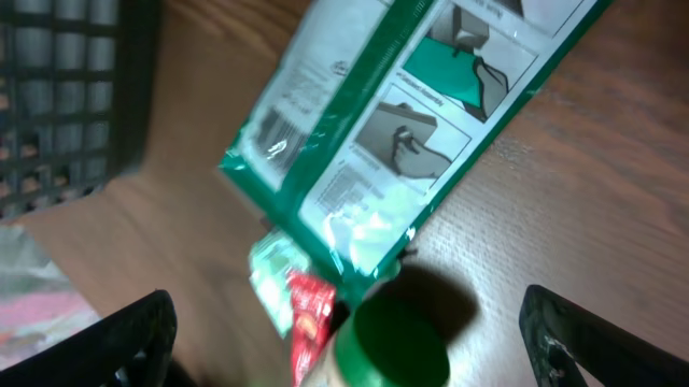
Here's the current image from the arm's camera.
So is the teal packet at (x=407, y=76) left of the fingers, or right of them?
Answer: right
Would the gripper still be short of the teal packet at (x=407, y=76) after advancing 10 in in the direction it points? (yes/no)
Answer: no
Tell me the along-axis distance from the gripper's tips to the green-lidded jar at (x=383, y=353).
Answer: 6.5 cm
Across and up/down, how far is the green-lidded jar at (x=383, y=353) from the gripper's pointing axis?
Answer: right by 2.3 cm and down by 8.9 cm
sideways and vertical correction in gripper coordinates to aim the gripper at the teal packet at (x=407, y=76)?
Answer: right by 3.4 cm and up by 5.0 cm
